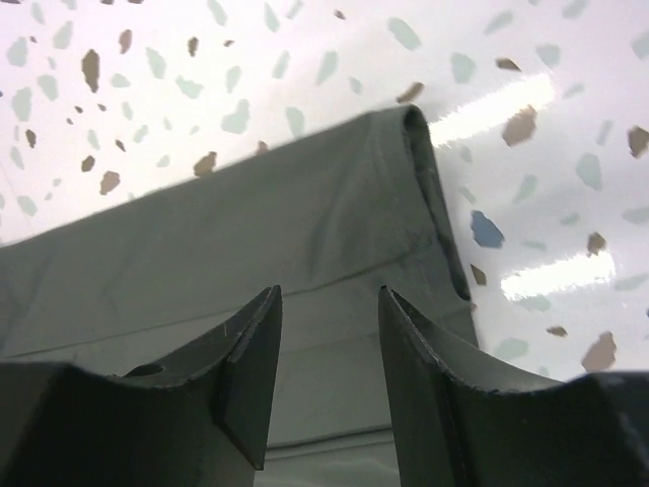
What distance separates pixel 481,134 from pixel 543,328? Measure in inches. Approx. 4.0 in.
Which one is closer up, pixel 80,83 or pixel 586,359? Pixel 586,359.
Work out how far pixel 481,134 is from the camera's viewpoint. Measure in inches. Approx. 7.5 in.
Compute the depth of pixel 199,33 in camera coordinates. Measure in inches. Approx. 8.8 in.
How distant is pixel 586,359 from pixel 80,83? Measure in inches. Approx. 13.2 in.
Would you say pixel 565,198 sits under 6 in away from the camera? Nope.
